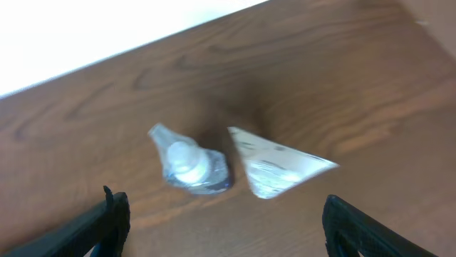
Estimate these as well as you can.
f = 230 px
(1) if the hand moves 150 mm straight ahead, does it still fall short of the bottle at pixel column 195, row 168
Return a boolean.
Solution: False
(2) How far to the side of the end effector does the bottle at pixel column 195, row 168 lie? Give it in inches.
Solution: 1.2 in to the left.
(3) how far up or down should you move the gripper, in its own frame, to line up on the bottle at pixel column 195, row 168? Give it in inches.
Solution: 2.4 in down.
